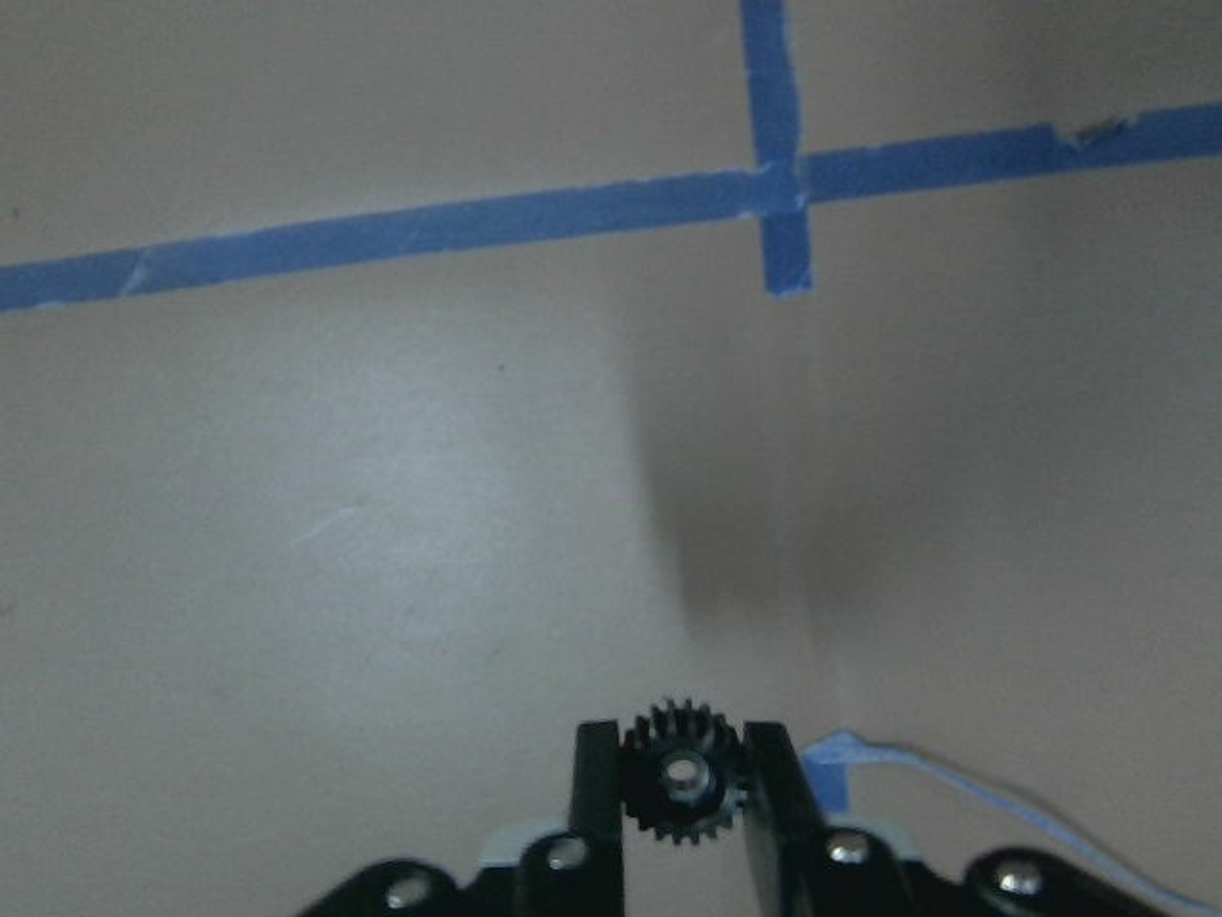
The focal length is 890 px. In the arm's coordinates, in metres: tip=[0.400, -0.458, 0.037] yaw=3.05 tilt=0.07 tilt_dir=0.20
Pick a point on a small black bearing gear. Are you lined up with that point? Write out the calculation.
Small black bearing gear: at (682, 782)
Going straight down, the gripper lands at: (679, 682)
Gap right in the image: about 0.000 m
Gap up in the image: about 0.006 m (measured in the arm's xy plane; from this camera angle, the point appears below the landing spot)
Image right, in the arm's axes = (cos(yaw), sin(yaw)) = (cos(3.05), sin(3.05)) = (-0.996, 0.091)
Image up, in the arm's axes = (-sin(yaw), cos(yaw)) = (-0.091, -0.996)
Move = gap right * image right + gap up * image up = 0.000 * (-0.996, 0.091) + 0.006 * (-0.091, -0.996) = (-0.001, -0.006) m
Goal = tip + move = (0.400, -0.458) + (-0.001, -0.006) = (0.399, -0.464) m
Distance to move = sqrt((-0.001)^2 + (-0.006)^2) = 0.006 m
Lined up (within 0.02 m)? 0.006 < 0.02, so yes
